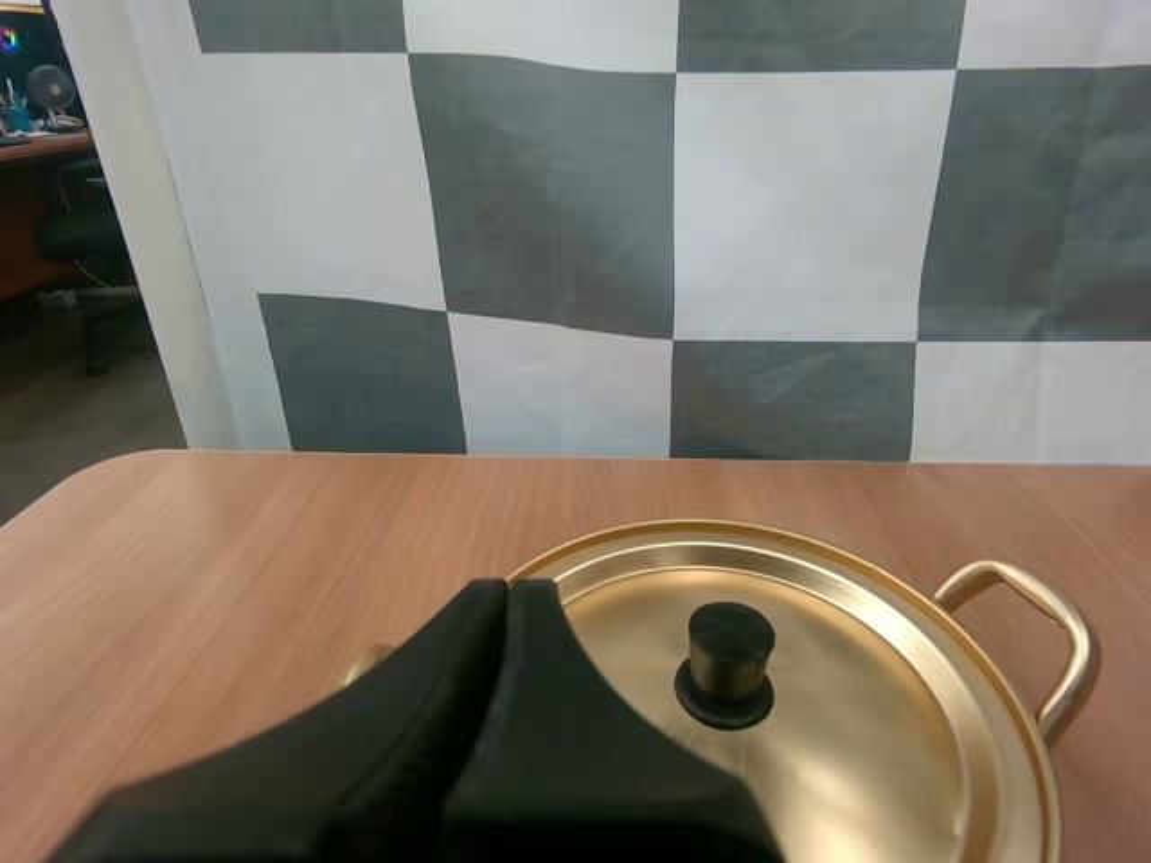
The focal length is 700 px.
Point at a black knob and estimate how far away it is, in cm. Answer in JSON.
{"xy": [725, 691], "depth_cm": 18.8}
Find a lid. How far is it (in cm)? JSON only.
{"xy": [885, 747], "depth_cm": 19.2}
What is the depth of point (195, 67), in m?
0.439
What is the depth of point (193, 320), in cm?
51.8
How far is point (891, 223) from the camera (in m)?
0.416
